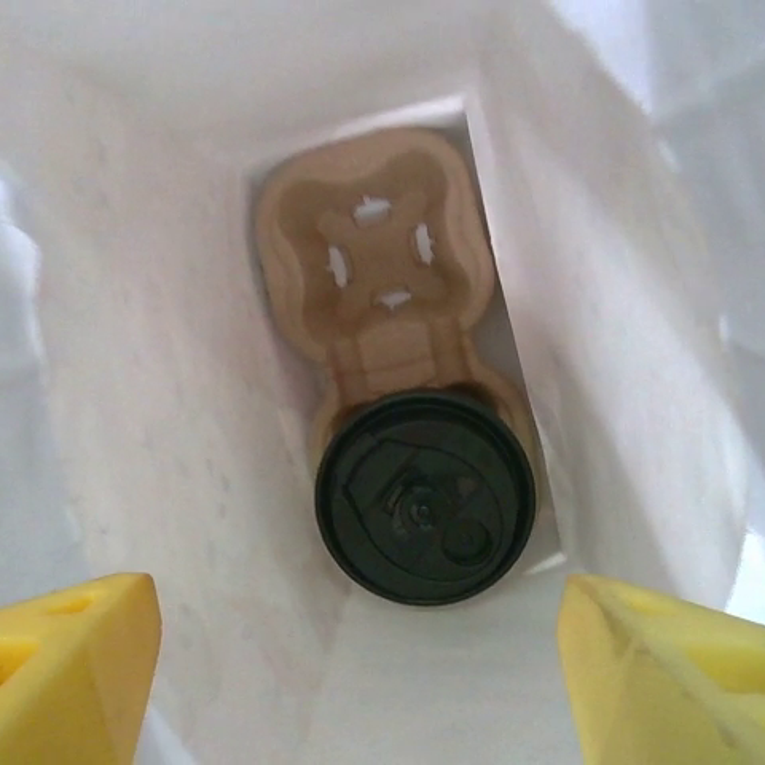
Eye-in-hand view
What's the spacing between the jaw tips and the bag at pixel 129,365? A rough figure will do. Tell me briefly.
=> Distance from the fingertips to the bag at pixel 129,365: 11cm.
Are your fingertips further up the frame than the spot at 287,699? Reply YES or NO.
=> YES.
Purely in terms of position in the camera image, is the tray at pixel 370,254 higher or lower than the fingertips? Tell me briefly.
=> In the camera image, the tray at pixel 370,254 appears higher than the fingertips.
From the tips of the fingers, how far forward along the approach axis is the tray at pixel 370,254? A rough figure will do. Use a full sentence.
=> For the fingertips to be even with the tray at pixel 370,254, the arm must advance 26cm.
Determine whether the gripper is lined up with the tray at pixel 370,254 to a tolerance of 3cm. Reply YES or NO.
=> YES.
